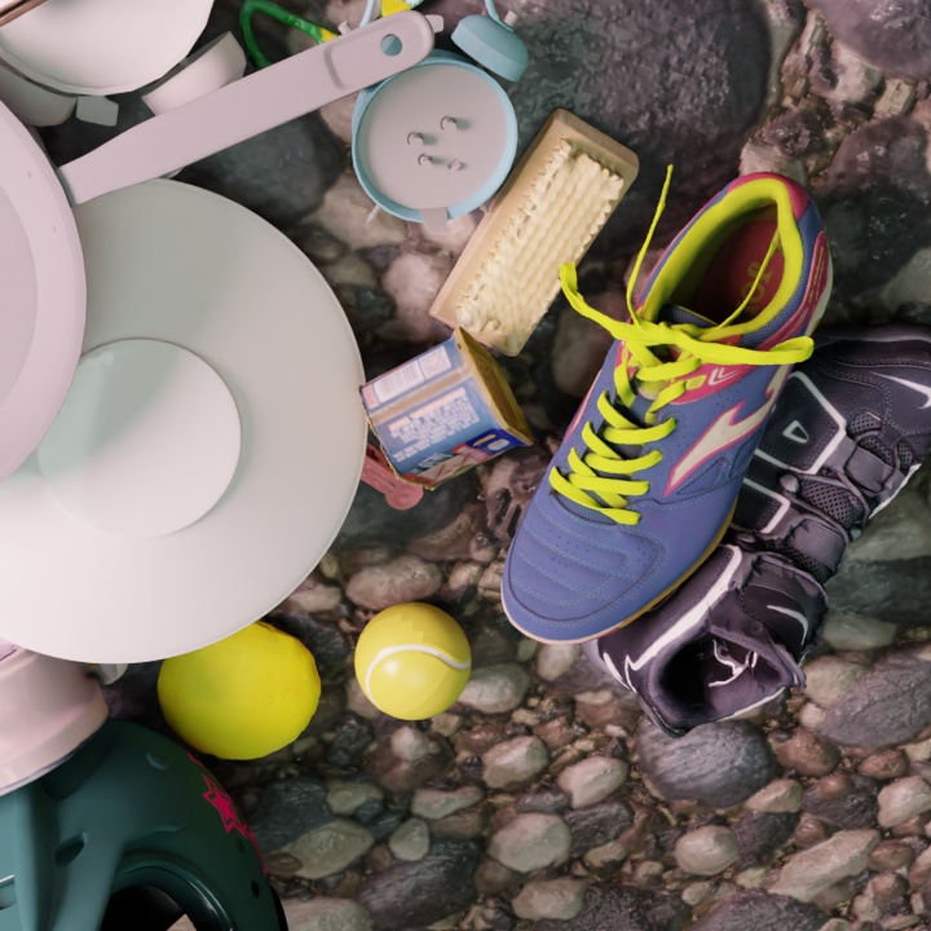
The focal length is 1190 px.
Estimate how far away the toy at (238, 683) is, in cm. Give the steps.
Endpoints: (169, 725), (316, 664)
Real span ≈ 9.2 cm
Apparent span = √((316 − 169)² + (725 − 664)²) = 159 px
Distance = focal length × real span ÷ apparent span = 1190 × 9.2 ÷ 159 = 68.9 cm
